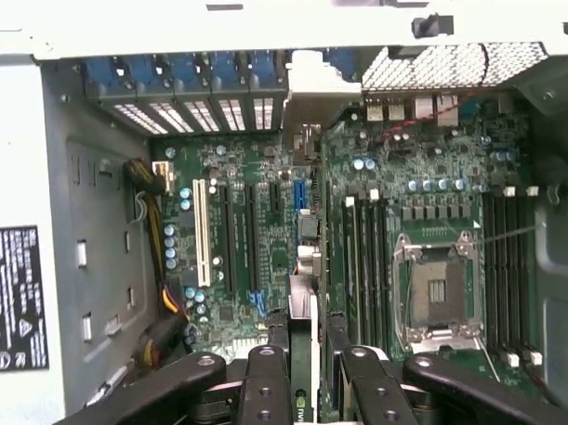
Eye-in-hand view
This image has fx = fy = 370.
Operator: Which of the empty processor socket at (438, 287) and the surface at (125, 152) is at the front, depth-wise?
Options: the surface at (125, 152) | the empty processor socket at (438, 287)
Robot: the surface at (125, 152)
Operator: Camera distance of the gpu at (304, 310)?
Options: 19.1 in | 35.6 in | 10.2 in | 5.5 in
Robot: 5.5 in
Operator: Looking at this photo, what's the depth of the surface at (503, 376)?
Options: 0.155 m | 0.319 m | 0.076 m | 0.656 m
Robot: 0.319 m
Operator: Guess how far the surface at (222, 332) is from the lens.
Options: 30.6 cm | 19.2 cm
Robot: 30.6 cm
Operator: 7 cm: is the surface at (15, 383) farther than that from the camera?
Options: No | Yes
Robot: Yes
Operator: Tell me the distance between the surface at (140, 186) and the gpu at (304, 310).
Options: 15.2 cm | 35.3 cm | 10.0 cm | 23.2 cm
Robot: 15.2 cm
